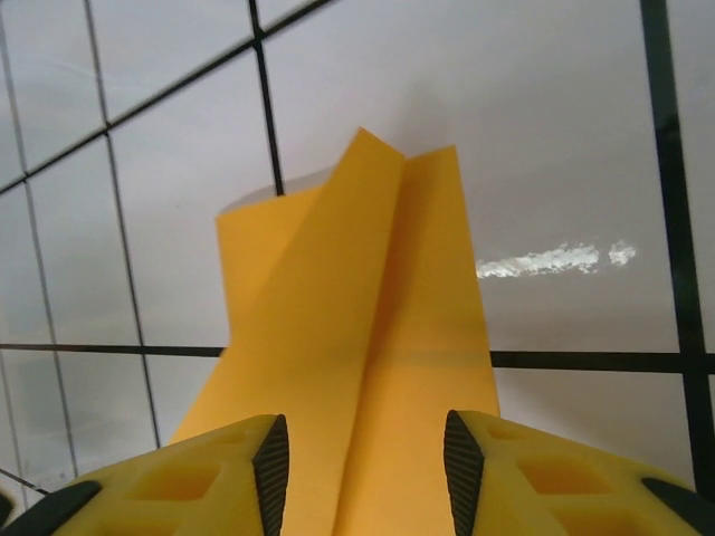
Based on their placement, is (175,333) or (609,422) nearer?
(609,422)

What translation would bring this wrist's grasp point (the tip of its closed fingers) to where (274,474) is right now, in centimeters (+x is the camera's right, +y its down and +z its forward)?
(-1.8, 0.3, -1.1)

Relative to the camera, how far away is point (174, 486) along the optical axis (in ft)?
0.233

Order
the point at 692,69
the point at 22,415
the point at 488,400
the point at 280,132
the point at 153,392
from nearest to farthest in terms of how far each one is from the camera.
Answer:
the point at 692,69 < the point at 488,400 < the point at 280,132 < the point at 153,392 < the point at 22,415

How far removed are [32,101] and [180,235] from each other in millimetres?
145

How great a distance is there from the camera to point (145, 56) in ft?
0.563

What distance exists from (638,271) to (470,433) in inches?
1.83

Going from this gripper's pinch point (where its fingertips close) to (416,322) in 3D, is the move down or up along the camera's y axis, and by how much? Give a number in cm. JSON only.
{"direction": "up", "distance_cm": 2.1}

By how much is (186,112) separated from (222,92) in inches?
0.85

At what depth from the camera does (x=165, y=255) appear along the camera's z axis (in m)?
0.179

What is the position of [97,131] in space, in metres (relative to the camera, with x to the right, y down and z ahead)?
(-0.119, -0.065, 0.200)

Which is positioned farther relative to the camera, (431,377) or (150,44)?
(150,44)

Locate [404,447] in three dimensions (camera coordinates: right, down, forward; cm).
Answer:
(1.3, 4.9, 12.2)

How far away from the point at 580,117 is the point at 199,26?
13.0 cm

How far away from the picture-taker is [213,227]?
0.159m

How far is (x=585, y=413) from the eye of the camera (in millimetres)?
95

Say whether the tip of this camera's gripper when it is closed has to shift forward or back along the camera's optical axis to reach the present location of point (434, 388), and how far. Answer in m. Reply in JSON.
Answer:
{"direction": "forward", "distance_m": 0.022}

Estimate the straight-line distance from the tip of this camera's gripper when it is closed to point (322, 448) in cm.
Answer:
4.9

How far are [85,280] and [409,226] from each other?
7.42 inches

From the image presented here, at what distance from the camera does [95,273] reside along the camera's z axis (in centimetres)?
21.6

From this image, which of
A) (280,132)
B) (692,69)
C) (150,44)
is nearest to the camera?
(692,69)

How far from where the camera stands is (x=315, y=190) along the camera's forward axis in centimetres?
13.0

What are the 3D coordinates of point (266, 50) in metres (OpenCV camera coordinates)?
(-0.028, -0.068, 0.135)

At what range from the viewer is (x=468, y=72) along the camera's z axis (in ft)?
0.330

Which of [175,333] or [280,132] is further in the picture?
[175,333]

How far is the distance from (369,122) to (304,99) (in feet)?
0.080

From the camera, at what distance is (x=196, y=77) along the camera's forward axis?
0.156 metres
